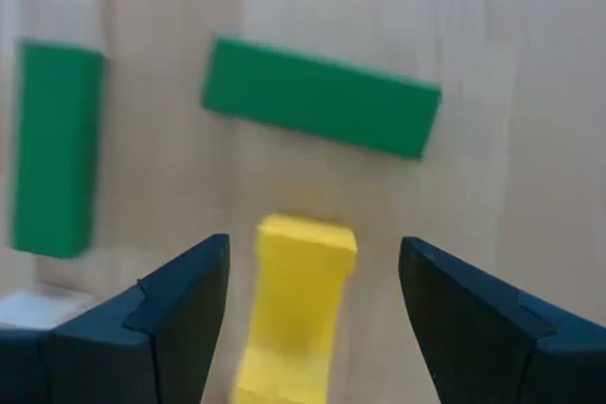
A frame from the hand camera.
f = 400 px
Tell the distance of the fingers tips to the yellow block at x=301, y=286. Around 1.1 in to the yellow block at x=301, y=286.
